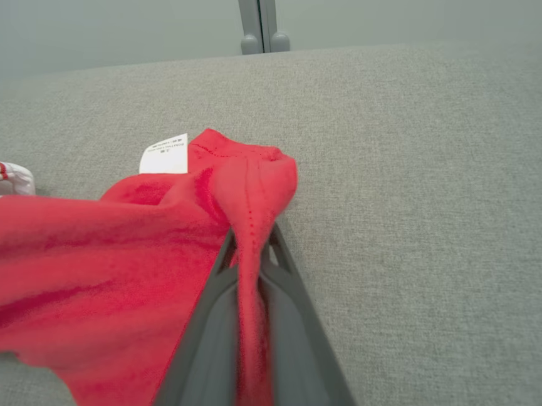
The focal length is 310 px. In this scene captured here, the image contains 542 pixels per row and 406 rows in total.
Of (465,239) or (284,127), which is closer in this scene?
(465,239)

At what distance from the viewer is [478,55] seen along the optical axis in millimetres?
317

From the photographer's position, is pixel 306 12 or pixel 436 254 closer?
pixel 436 254

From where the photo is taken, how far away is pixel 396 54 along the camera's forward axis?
0.333m

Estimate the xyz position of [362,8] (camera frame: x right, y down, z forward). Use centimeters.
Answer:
(17.9, -38.2, 61.3)

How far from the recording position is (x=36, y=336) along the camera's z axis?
0.158 metres

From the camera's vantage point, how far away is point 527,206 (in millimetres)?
203

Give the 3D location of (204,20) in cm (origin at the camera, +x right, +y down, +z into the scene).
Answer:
(-14.3, -39.7, 65.3)

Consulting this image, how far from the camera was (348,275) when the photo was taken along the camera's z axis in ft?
0.600

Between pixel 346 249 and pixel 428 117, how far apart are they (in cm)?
14.3

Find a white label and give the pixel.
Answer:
(163, 154)

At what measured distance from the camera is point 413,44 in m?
0.344

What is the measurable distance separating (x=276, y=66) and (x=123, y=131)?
0.177m

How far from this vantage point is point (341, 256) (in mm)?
190

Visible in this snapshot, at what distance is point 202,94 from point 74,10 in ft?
1.947

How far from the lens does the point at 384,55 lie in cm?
33.6

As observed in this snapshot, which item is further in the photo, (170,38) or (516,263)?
(170,38)

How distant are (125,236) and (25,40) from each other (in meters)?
0.872
